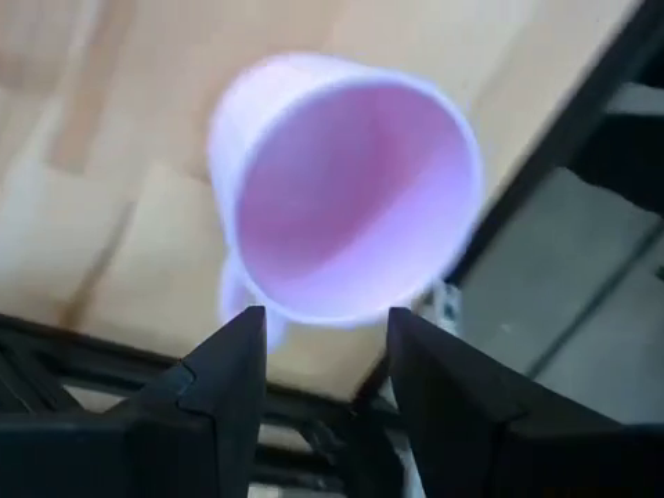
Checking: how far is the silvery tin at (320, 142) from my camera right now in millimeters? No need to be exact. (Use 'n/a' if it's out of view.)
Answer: n/a
Along the viewing direction, how far away is the point at (406, 401) in millimeters? No need to be exact.
Answer: 93 mm
Give a pixel on the cup, and its distance along the optical axis in millimeters. (Use 'n/a' if it's out of view.)
Answer: (346, 187), 235 mm
